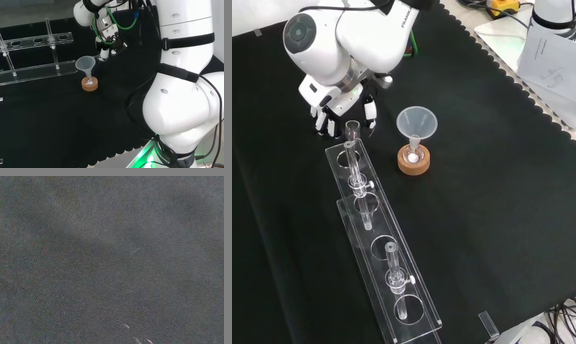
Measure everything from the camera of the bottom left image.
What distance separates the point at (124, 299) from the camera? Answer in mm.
172 millimeters

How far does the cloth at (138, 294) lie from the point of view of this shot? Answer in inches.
6.8 inches

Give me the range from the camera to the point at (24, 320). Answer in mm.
162 millimeters

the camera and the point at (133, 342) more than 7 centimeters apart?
yes

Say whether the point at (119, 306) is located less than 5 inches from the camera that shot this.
no

